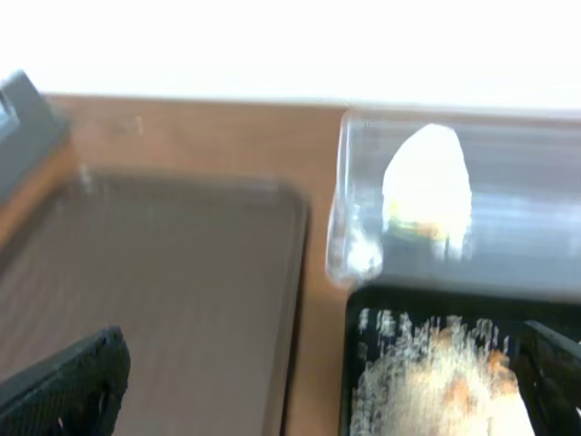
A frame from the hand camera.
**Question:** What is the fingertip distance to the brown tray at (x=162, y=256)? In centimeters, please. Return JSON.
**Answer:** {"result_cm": 33.0}

